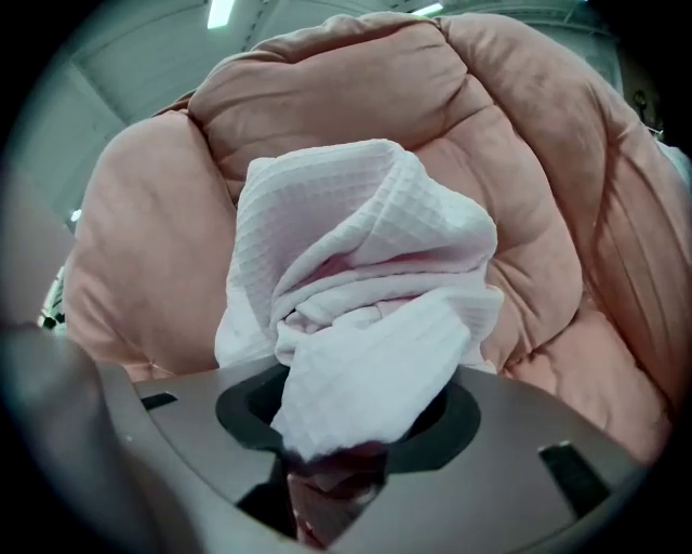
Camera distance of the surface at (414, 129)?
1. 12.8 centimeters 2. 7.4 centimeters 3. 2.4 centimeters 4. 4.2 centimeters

1.

